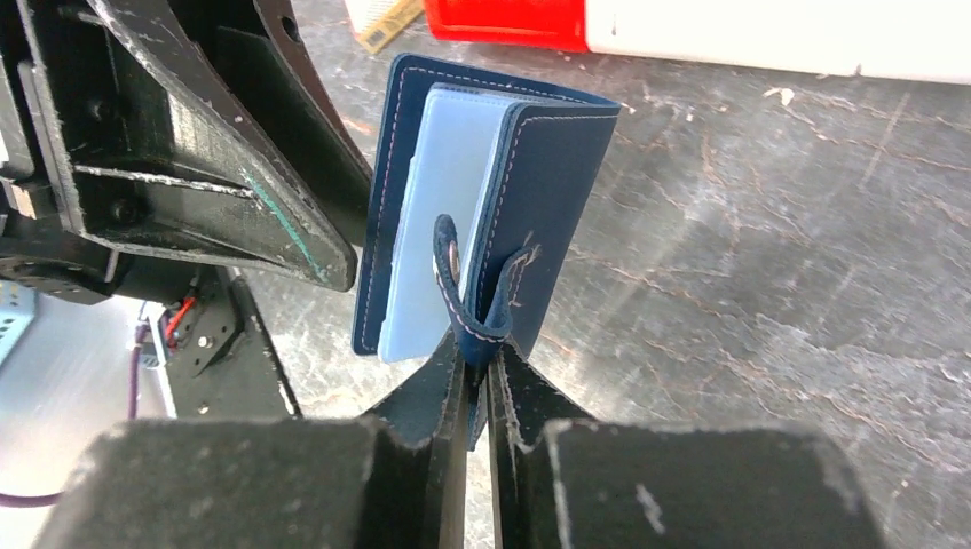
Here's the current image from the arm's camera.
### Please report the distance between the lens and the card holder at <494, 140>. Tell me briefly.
The camera sees the card holder at <494, 140> at a depth of 5 in.

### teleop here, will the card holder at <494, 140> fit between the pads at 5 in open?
Yes.

